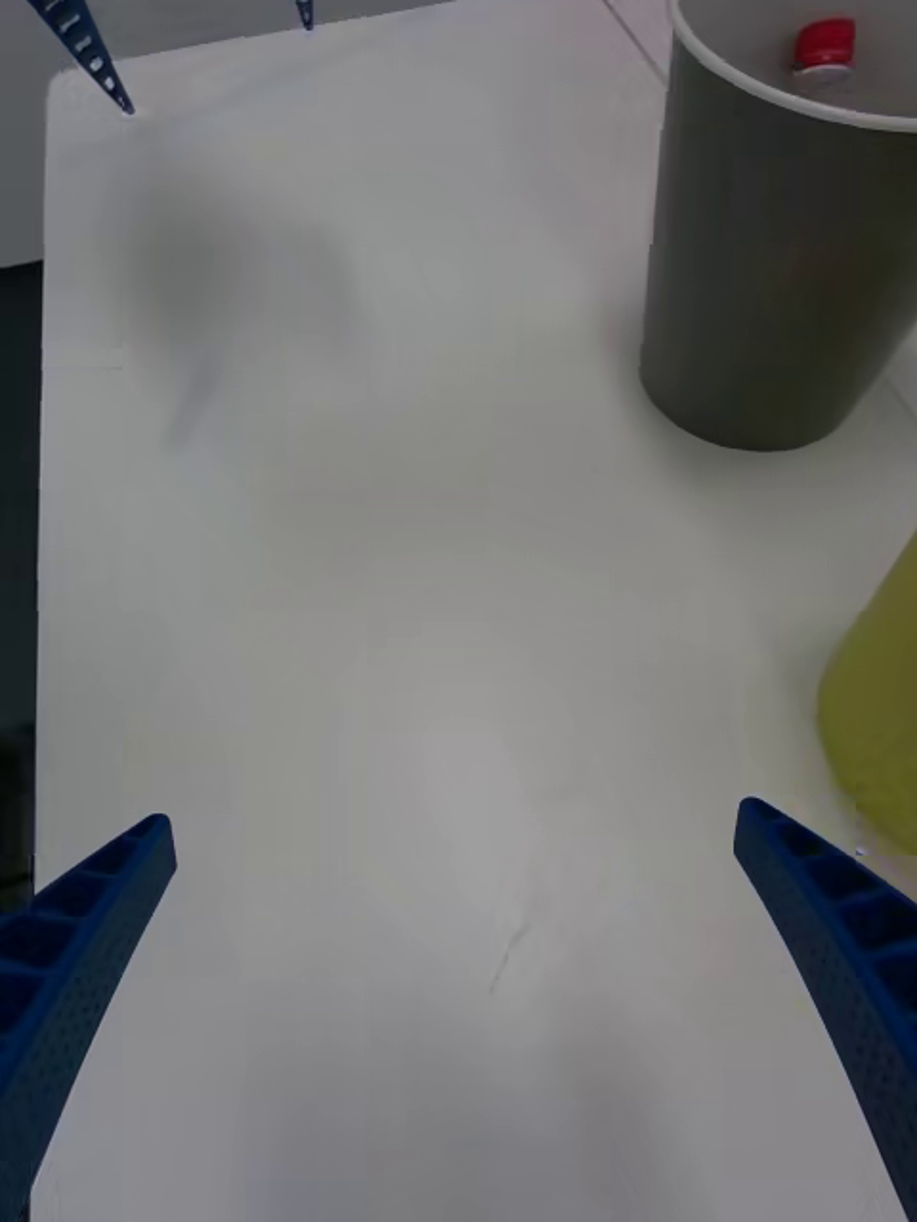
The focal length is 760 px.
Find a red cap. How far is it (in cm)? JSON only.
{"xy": [824, 42], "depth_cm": 41.9}
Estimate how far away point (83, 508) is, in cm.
49.5
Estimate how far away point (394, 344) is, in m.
0.571
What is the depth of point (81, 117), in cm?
72.0
